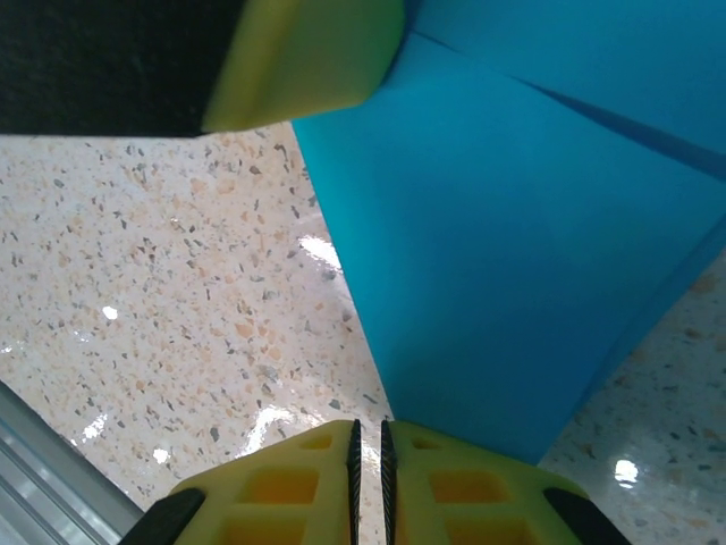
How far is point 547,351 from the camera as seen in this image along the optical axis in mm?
80

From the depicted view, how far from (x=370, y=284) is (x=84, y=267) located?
0.336ft

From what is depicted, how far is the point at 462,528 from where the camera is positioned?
0.058m

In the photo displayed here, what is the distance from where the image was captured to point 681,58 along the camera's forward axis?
0.060 meters

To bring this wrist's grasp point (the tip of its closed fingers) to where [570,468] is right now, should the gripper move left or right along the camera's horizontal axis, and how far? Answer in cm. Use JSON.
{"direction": "right", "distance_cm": 3.9}

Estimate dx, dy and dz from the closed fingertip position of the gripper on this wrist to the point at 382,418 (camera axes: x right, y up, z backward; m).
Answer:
(0.003, 0.002, -0.010)

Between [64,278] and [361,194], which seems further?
[64,278]

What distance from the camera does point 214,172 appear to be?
0.105 metres

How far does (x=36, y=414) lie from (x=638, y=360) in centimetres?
22.6

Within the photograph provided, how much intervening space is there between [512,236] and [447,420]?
4.0 cm

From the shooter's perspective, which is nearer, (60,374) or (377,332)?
(377,332)

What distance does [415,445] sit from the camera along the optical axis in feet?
0.256

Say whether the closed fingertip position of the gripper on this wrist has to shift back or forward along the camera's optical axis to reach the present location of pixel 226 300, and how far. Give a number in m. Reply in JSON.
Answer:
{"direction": "forward", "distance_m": 0.023}

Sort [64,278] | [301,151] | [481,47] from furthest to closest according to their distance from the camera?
[64,278] > [301,151] > [481,47]

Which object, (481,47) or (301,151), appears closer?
(481,47)

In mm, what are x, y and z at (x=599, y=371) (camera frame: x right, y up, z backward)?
(41, -16, -77)

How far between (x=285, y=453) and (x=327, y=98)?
57 mm

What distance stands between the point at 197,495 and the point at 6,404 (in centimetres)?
20.1

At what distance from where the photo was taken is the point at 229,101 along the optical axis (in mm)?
48

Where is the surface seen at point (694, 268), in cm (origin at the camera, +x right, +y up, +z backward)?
(5.0, 0.1, -6.6)

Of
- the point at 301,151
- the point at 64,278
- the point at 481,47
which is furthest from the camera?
the point at 64,278

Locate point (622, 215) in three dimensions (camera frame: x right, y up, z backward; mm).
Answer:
(40, 10, -69)

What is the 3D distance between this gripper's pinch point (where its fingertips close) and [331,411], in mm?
19

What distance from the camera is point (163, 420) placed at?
145 mm

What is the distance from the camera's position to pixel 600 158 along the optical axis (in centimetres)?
6.8

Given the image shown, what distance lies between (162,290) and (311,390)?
5.3 centimetres

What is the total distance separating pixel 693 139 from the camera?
6.2 centimetres
